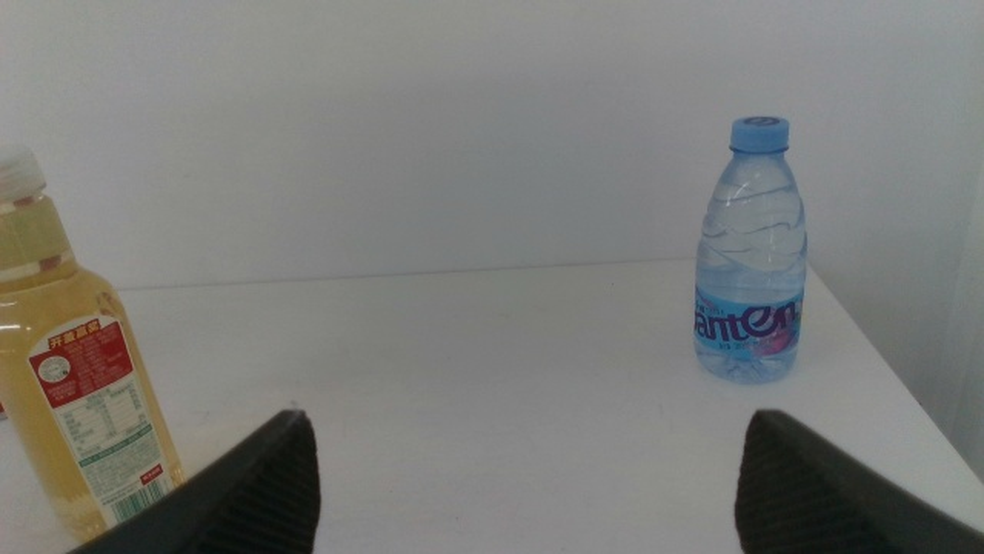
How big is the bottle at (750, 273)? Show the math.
True span ≈ 16.5 cm
Endpoints: (744, 382), (759, 116)
Apparent span = sqrt((759 - 744)^2 + (382 - 116)^2) = 266 px
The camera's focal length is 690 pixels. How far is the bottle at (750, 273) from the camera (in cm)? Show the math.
Distance = focal length * true span / apparent span = 690 * 16.5 / 266 = 42.8 cm
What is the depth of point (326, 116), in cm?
58.8
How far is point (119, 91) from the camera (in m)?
0.589
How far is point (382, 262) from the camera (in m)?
0.646
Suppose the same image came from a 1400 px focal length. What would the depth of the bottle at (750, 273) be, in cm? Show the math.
Distance = focal length * true span / apparent span = 1400 * 16.5 / 266 = 86.8 cm
